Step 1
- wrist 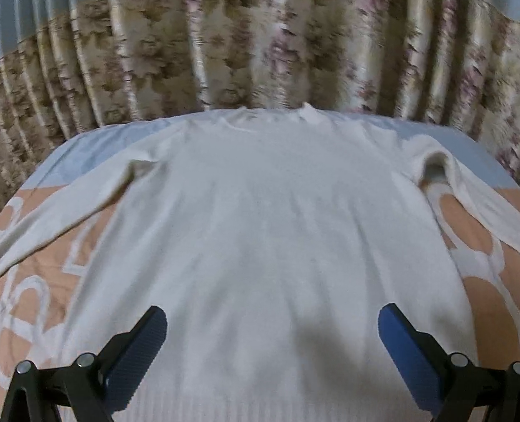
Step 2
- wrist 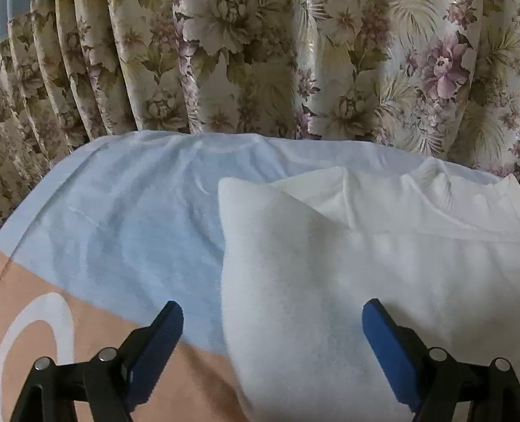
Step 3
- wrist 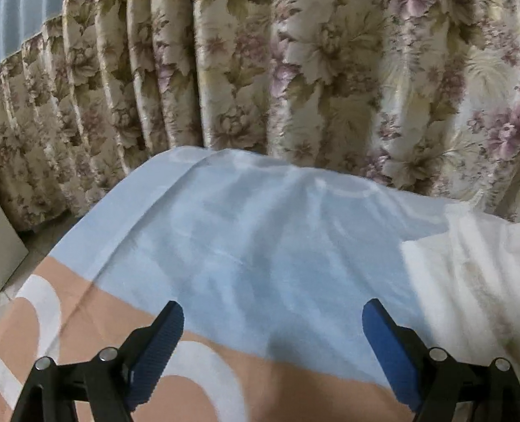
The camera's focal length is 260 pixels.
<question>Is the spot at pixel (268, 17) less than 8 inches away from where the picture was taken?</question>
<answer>No</answer>
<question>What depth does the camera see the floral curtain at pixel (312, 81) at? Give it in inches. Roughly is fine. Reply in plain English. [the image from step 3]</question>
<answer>Roughly 15 inches from the viewpoint.</answer>
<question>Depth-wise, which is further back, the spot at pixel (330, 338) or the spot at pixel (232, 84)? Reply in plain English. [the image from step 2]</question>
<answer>The spot at pixel (232, 84), it's more distant.</answer>
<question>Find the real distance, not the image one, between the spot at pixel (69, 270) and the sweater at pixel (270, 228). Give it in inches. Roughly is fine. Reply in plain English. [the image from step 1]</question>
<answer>About 9 inches apart.</answer>
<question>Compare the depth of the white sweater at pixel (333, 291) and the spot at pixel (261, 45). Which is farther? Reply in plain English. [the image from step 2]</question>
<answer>Probably the spot at pixel (261, 45).</answer>
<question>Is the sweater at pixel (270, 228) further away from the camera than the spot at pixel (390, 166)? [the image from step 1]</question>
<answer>No</answer>
